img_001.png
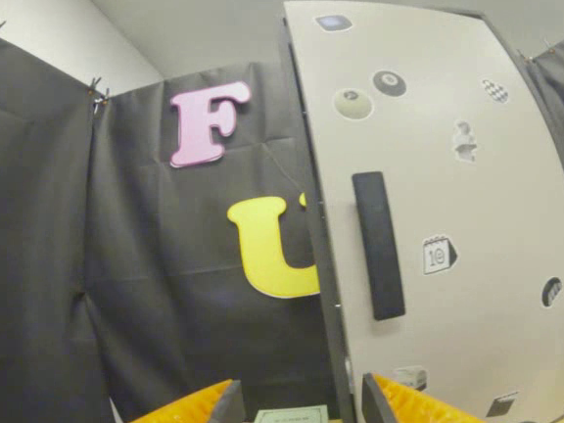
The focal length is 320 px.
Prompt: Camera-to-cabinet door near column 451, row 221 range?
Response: 0.357 meters

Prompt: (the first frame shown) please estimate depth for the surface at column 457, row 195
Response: 0.363 meters

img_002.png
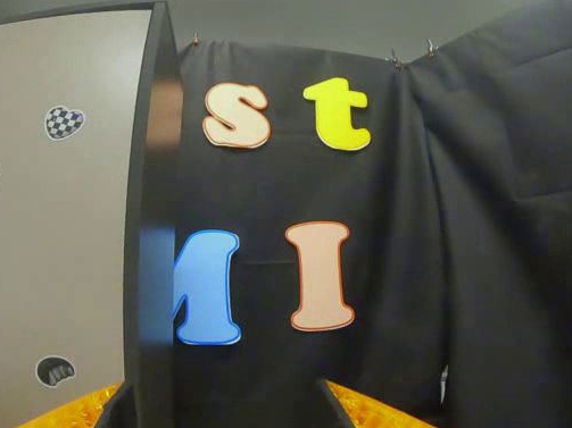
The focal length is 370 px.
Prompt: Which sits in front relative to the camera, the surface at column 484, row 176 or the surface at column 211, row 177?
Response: The surface at column 484, row 176

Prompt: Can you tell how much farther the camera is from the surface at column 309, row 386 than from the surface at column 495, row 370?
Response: 0.221 meters

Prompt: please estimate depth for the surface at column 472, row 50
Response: 0.764 meters

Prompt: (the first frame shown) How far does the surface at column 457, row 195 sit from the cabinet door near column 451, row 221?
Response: 0.042 meters

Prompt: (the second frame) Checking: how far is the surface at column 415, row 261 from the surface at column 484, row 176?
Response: 0.281 meters

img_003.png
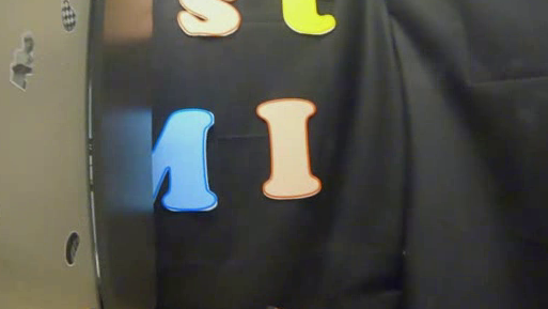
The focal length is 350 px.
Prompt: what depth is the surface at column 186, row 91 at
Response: 0.861 meters

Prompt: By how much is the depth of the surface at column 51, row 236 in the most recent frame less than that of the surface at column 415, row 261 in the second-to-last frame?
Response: 0.575 meters

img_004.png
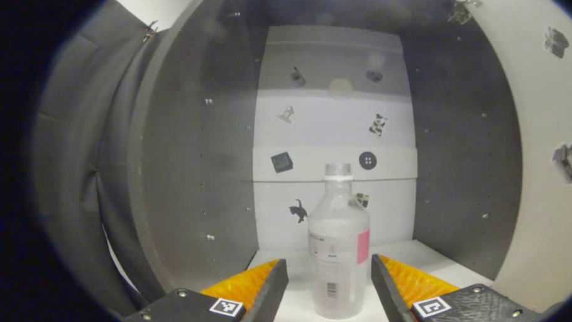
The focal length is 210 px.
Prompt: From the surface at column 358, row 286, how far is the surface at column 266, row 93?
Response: 0.451 meters

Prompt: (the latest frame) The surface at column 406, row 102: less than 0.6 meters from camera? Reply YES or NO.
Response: YES

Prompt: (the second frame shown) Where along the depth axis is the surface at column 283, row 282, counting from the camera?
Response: 0.873 meters

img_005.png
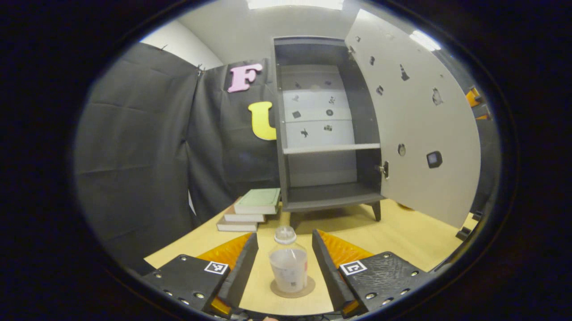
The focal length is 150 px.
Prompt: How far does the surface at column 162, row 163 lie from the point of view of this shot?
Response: 0.717 meters

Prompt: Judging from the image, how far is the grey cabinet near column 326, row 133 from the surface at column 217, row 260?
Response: 0.773 meters

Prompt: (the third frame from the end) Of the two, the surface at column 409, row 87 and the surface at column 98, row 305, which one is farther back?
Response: The surface at column 409, row 87

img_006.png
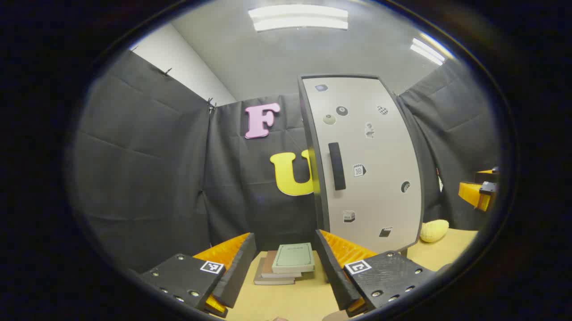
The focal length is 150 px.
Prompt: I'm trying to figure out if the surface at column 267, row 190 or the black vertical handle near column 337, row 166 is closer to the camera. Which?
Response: The black vertical handle near column 337, row 166

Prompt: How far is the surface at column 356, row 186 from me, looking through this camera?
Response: 0.406 meters

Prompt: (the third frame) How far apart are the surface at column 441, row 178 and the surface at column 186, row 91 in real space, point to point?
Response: 0.673 meters

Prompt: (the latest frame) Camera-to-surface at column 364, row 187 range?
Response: 0.399 meters

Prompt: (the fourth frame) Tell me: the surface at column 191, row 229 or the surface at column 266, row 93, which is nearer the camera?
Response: The surface at column 191, row 229

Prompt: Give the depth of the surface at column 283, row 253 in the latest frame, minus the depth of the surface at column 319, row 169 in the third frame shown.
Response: -0.263 meters

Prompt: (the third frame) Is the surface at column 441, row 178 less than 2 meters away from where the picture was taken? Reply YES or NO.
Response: YES

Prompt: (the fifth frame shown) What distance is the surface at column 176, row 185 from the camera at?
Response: 0.811 meters

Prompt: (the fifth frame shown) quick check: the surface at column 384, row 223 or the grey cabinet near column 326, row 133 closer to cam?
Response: The surface at column 384, row 223

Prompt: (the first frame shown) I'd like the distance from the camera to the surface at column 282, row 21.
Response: 0.476 meters

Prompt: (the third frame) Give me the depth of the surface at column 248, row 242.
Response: 0.862 meters

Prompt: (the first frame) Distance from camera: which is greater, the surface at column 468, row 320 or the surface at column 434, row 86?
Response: The surface at column 434, row 86

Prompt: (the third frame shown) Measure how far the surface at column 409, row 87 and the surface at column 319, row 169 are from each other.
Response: 0.334 meters

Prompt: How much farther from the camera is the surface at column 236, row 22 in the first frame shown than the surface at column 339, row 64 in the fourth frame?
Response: 1.541 meters

